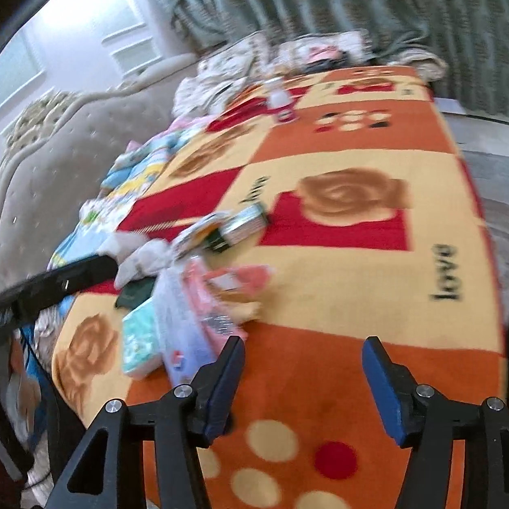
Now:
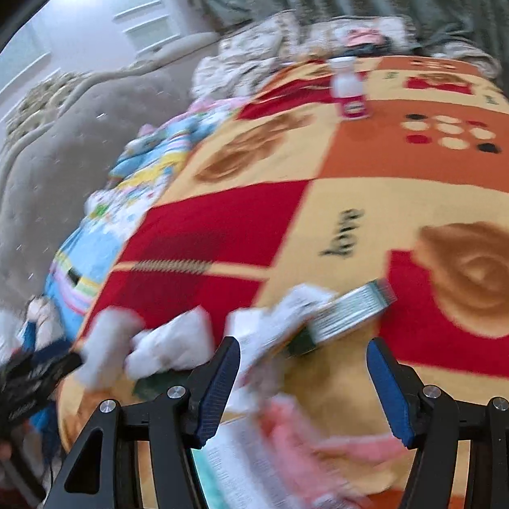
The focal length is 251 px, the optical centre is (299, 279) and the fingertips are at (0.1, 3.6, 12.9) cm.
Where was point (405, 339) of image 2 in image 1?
[277, 233]
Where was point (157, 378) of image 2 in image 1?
[134, 285]
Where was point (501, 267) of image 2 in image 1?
[358, 189]
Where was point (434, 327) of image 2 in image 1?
[297, 225]
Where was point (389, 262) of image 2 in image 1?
[278, 198]
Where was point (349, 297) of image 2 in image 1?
[243, 212]
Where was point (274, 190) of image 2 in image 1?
[220, 175]
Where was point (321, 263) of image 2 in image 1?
[238, 207]
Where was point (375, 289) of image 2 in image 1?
[257, 206]
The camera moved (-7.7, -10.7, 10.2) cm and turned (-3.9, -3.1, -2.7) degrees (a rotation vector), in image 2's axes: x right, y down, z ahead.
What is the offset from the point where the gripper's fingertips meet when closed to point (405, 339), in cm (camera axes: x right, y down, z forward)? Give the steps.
Match in image 1: (277, 233)
Lens distortion: large, but it mostly cancels out here
Corrected for the turn = (277, 233) rotated by (3.9, 3.1, 2.7) degrees = (293, 215)
Disparity in y = 215 - 339 = -124 px
Pixels from centre = 215 - 279 = -64 px
Depth = (focal length × move down - pixels from centre × move ahead) / disparity = (251 × (-10.7) - (-64) × 10.2) / (-124) = (-2685.7 - (-652.8)) / (-124) = -2032.9 / (-124) = 16.4 cm
Right of the camera ≈ 7.6 cm
Down from the camera ≈ 4.3 cm
From the fingertips = (right, down, depth) - fingertips = (7.6, 4.3, 16.4) - (0.1, 3.6, 12.9) = (7.5, 0.7, 3.5) cm
Between the fingers? no
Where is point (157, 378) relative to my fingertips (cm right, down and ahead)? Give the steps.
Match in image 1: (134, 285)
Lens distortion: too large to triangulate
Depth ≈ 18.4 cm
Right of the camera ≈ -12.6 cm
Down from the camera ≈ 8.8 cm
From the fingertips = (right, down, depth) - fingertips = (-12.6, 8.8, 18.4) - (0.1, 3.6, 12.9) = (-12.7, 5.2, 5.5) cm
Between the fingers? no
